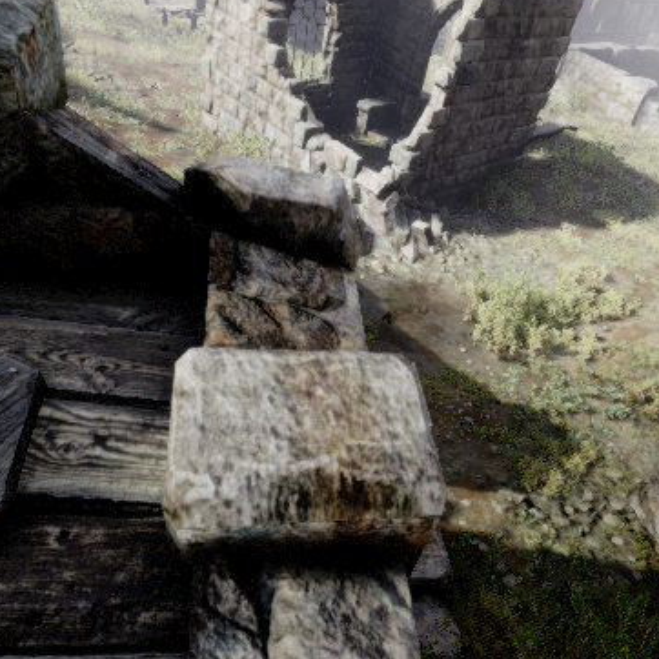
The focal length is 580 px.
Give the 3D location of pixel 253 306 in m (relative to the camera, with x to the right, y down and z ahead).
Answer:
(-0.27, -0.07, 2.23)

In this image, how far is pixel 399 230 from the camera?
12.3 metres

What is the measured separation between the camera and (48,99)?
2.42m

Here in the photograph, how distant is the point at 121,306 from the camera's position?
241cm

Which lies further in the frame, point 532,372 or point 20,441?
point 532,372

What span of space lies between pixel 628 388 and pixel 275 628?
8.86 m

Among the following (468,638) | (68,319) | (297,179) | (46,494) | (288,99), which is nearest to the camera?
(46,494)

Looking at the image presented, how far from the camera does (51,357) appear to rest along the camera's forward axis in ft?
6.94

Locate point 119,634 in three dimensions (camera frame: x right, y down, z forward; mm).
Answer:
(-521, 770, 1467)

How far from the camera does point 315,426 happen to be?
1.70m

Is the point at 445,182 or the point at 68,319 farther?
the point at 445,182

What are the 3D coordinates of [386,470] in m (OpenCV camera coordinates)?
(0.17, 0.41, 1.62)

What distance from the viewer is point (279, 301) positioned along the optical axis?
2.32 metres

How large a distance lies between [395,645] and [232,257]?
152 centimetres

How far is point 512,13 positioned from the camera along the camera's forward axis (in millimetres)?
12141

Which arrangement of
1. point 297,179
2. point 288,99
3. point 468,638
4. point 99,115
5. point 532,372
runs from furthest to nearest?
point 99,115 → point 288,99 → point 532,372 → point 468,638 → point 297,179

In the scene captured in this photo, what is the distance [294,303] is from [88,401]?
81 centimetres

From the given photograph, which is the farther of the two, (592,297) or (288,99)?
(288,99)

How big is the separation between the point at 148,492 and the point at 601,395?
854 centimetres

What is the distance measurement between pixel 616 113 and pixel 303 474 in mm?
30592

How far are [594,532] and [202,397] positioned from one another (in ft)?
19.6

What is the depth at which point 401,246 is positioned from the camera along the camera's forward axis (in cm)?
1215

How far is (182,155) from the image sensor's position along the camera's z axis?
46.8 feet
